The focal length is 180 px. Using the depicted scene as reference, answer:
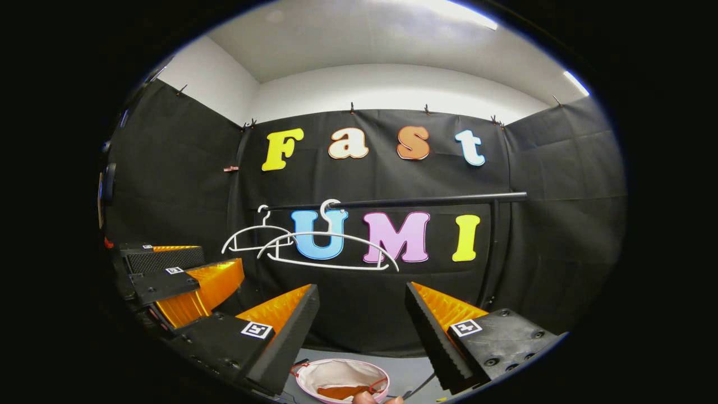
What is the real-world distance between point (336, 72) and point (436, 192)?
152.5 cm

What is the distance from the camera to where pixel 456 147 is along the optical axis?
0.994 metres

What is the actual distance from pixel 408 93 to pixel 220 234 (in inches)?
71.34

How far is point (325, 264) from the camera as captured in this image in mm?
912

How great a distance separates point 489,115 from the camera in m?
1.123

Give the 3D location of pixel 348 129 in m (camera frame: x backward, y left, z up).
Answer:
(-1.027, 0.078, 0.553)

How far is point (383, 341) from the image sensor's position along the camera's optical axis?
872 millimetres

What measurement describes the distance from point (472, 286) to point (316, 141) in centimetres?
138.9

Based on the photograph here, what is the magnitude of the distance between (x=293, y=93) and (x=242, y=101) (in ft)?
1.791

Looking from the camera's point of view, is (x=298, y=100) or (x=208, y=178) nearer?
(x=208, y=178)

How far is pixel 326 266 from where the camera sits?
2.969 ft

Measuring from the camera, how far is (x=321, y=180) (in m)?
0.972

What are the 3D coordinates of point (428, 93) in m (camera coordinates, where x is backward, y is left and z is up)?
(-1.170, -0.592, 1.114)

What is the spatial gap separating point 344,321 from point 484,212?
44.88 inches

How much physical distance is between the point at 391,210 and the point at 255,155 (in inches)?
36.90

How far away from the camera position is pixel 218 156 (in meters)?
0.862

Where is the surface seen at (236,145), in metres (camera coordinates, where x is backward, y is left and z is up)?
(-0.934, 0.845, 0.477)

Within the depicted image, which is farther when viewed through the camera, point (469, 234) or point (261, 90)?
point (261, 90)

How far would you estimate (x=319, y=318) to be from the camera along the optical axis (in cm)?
90.0

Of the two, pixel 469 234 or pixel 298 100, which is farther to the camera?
pixel 298 100

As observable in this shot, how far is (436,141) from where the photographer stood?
1012 mm
